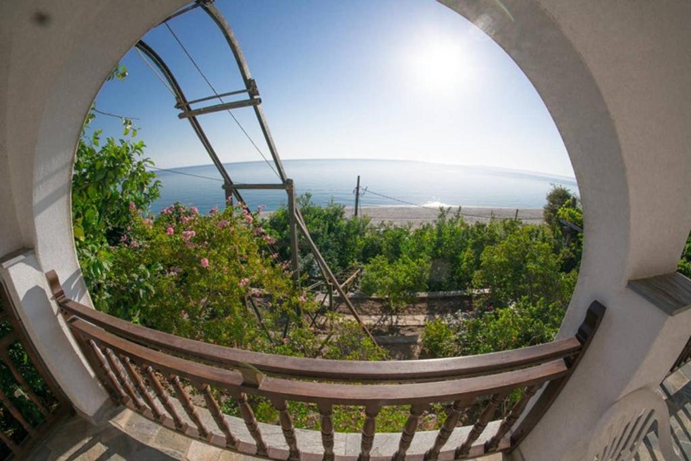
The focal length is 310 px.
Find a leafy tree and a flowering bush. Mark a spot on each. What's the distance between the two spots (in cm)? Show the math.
Leafy tree: pixel (107, 196), depth: about 330.1 cm
Flowering bush: pixel (210, 281), depth: about 351.5 cm
Offset across the image: about 138.3 cm
Depth offset = 351.5 - 330.1 = 21.4 cm
Straight-line distance = sqrt(offset across the image^2 + depth offset^2) = sqrt(138.3^2 + 21.4^2) = 139.9 cm
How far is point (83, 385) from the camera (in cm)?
284.3
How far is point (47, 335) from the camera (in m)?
2.719
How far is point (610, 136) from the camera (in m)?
2.390
